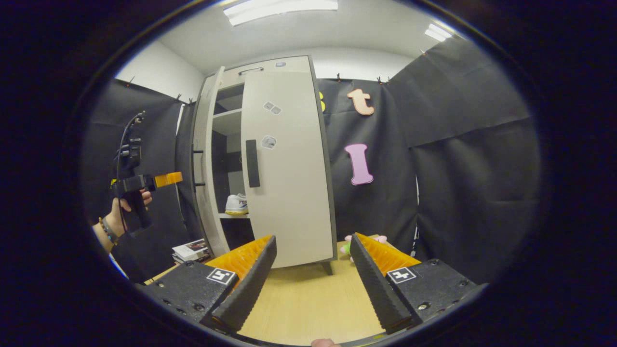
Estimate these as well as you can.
Query: From this vantage point, how far off is the point at column 356, row 170, in cm? A rough figure will do.
Result: 98 cm.
Query: is the camera less than 200 cm away from the point at column 343, row 66
Result: Yes.
Query: If I'm looking through this camera, how far away is the point at column 322, row 243, in cm? A rough figure will do.
Result: 48 cm.
Query: Length of the straight line joining the point at column 343, row 66 and the point at column 339, row 274, in cm? A rough figure will do.
Result: 188 cm.
